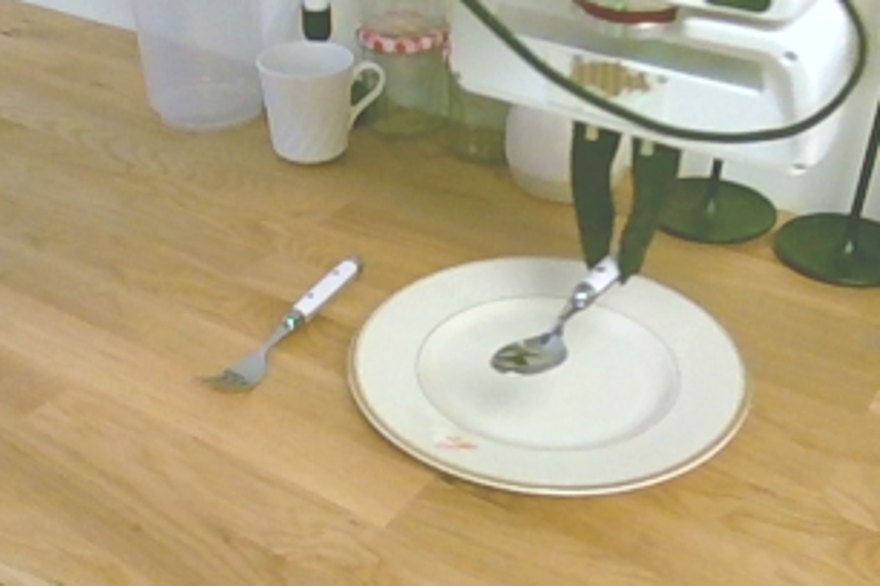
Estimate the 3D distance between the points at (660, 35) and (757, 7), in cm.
6.0
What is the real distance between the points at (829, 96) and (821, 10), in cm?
3.5
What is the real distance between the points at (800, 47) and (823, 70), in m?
0.014
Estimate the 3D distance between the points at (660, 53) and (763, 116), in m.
0.056
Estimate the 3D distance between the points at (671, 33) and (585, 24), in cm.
4.4
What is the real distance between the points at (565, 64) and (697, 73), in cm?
6.8
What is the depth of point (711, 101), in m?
0.512
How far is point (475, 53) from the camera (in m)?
0.572
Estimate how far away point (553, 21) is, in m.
0.538
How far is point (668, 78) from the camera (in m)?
0.518
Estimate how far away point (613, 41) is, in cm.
52.5
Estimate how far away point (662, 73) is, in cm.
51.8
